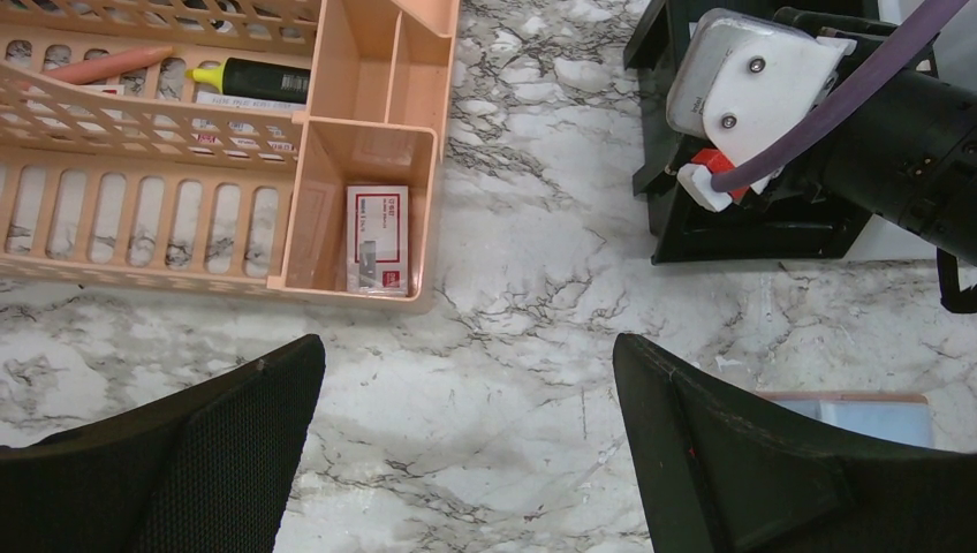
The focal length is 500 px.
forward gap from fingertips along the approach axis to the highlighter seen at column 252, row 80 ... 213 millimetres
distance, fingertips to the small box seen at column 378, row 275 ... 164 millimetres
required lateral move for the highlighter seen at column 252, row 80 ... left
